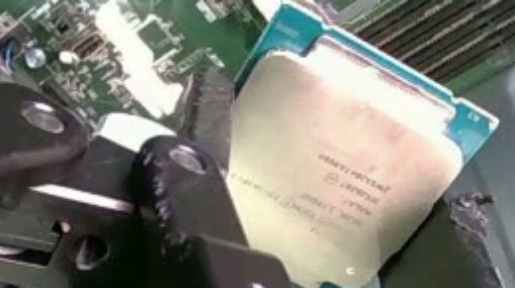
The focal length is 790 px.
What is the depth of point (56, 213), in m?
0.105
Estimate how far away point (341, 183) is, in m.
0.146
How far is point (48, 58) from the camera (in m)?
0.314
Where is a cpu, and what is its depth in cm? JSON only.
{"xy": [344, 171], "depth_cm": 14.5}
